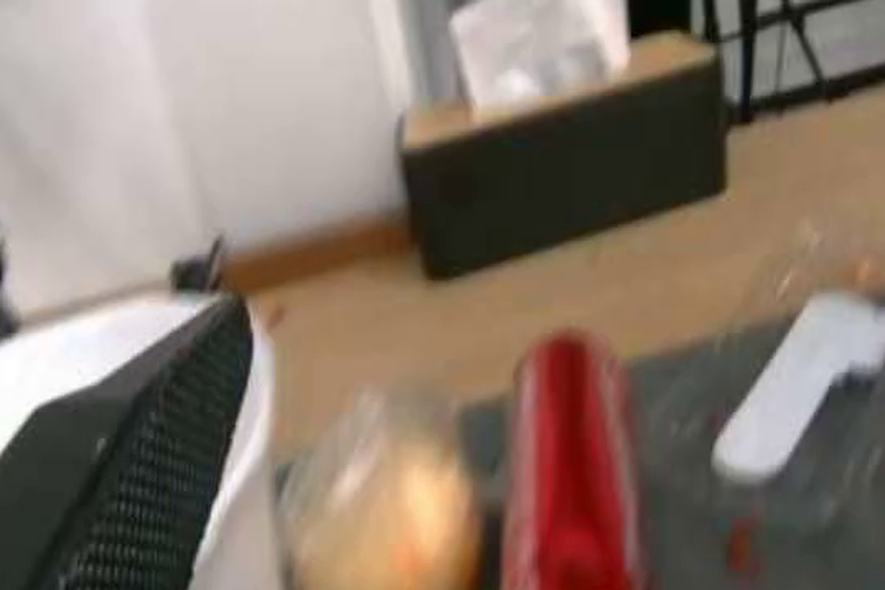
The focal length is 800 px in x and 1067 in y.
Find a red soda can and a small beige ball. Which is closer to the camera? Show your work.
Red soda can: pixel (572, 511), depth ≈ 26.6 cm
Small beige ball: pixel (381, 526), depth ≈ 30.3 cm
Comparison: 26.6 < 30.3
Closer: red soda can
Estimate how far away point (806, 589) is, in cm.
29.1
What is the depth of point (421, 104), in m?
0.636
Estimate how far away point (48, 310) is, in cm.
66.0
